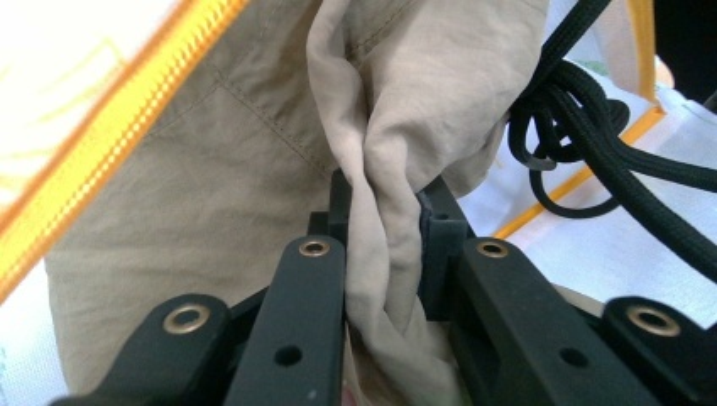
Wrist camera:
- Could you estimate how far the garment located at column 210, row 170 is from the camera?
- 14.4 centimetres
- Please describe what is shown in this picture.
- A black two-fingered gripper pinches a piece of beige fabric, with white material edged in yellow-orange and a bundle of black cord nearby.
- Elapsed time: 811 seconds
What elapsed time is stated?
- 811 seconds
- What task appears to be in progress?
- The gripper appears to be handling a piece of fabric.
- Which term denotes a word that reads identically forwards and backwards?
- A palindrome
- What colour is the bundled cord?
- Black
